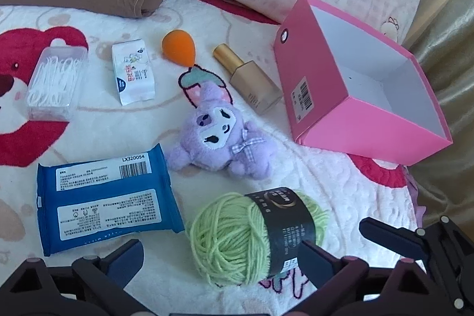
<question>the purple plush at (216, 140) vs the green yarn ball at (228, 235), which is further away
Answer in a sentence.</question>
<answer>Between the purple plush at (216, 140) and the green yarn ball at (228, 235), the one lying at greater depth is the purple plush.</answer>
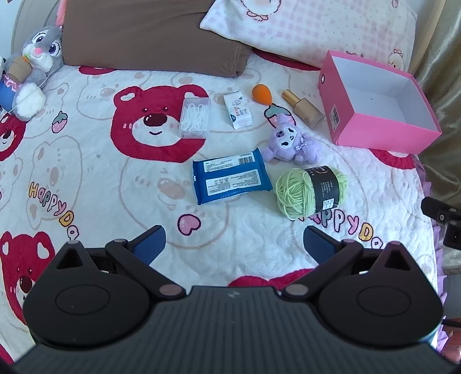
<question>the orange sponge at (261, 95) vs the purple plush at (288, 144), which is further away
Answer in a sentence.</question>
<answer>Between the orange sponge at (261, 95) and the purple plush at (288, 144), the one lying at greater depth is the orange sponge.</answer>
